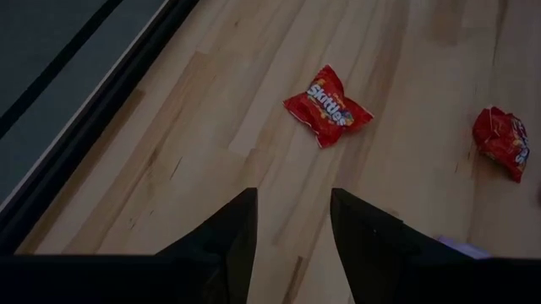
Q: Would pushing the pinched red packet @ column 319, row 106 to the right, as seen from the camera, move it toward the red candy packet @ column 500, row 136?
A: yes
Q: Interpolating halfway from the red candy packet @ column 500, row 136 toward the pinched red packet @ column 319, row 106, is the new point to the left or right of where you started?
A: left
